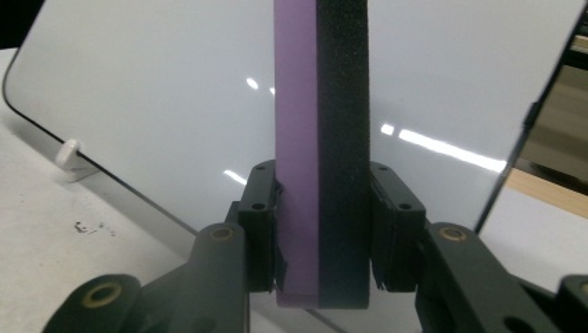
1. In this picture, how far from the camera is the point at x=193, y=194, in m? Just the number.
0.194
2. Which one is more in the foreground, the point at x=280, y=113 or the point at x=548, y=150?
point at x=280, y=113
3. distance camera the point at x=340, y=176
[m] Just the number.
0.076
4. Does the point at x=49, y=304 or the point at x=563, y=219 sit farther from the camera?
point at x=563, y=219
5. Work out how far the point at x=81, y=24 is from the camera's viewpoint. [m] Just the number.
0.257
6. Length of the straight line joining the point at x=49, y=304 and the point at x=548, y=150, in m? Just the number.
1.641
